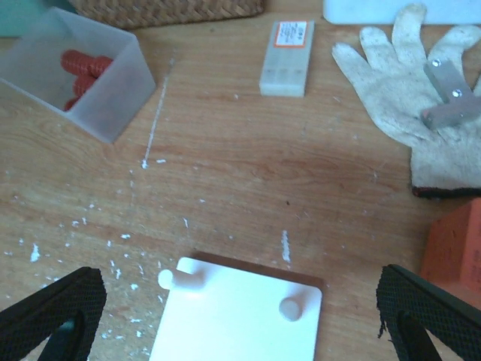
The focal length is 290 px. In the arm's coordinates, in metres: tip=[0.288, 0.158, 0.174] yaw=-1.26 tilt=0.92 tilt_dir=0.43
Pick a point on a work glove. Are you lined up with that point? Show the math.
Work glove: pixel (394, 89)
Going straight down, the gripper lands at: (273, 302)
Offset right in the picture ≈ 0.131 m
Offset up in the picture ≈ 0.195 m
Picture right, in the arm's axes = (cos(yaw), sin(yaw)) = (cos(-1.26), sin(-1.26)) = (0.306, -0.952)
Picture up, in the arm's axes = (-sin(yaw), cos(yaw)) = (0.952, 0.306)
Move = offset right · picture right + offset up · picture up = 0.131 · (0.306, -0.952) + 0.195 · (0.952, 0.306) = (0.226, -0.065) m
Target = tip + move = (0.288, 0.158) + (0.226, -0.065) = (0.514, 0.093) m
Length of the move = √(0.226² + (-0.065)²) = 0.235 m
Lined up (within 0.02 m)? 0.235 ≥ 0.02, so no
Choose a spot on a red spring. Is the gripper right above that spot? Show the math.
Red spring: pixel (84, 82)
Going straight down, the gripper lands at: (273, 302)
Offset right in the picture ≈ -0.207 m
Offset up in the picture ≈ 0.239 m
Picture right, in the arm's axes = (cos(yaw), sin(yaw)) = (cos(-1.26), sin(-1.26)) = (0.306, -0.952)
Picture up, in the arm's axes = (-sin(yaw), cos(yaw)) = (0.952, 0.306)
Move = offset right · picture right + offset up · picture up = -0.207 · (0.306, -0.952) + 0.239 · (0.952, 0.306) = (0.164, 0.270) m
Target = tip + move = (0.288, 0.158) + (0.164, 0.270) = (0.452, 0.428) m
Length of the move = √(0.164² + 0.270²) = 0.316 m
Lined up (within 0.02 m)? 0.316 ≥ 0.02, so no
